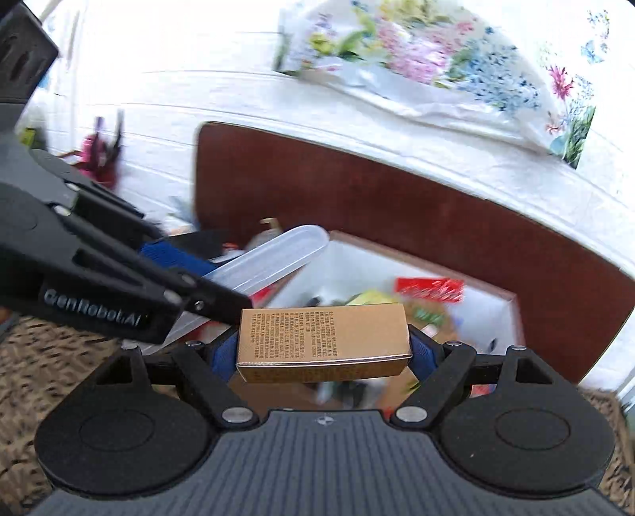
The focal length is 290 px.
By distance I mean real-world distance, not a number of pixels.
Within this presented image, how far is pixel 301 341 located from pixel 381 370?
0.037 meters

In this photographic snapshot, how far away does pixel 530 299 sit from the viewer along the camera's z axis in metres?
0.379

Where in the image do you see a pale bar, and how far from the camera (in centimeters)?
(274, 262), 16.9 centimeters

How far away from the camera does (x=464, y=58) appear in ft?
0.887

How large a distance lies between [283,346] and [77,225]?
0.093 meters

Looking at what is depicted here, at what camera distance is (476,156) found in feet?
1.190

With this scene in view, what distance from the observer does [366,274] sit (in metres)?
0.457

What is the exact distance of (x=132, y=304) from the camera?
2.82 inches

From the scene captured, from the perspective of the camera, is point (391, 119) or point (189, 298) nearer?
point (189, 298)

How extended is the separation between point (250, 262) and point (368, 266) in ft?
1.006

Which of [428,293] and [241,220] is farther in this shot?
[241,220]

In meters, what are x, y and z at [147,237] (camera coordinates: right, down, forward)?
(-0.103, -0.011, 0.148)

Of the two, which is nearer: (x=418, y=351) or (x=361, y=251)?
(x=418, y=351)

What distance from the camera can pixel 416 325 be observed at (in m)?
0.339

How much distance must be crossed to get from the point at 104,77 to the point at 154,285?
0.863 m

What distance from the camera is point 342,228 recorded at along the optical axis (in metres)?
0.456

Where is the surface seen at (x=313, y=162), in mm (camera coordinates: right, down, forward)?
(-18, -141, 432)

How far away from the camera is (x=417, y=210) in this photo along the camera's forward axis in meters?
0.402
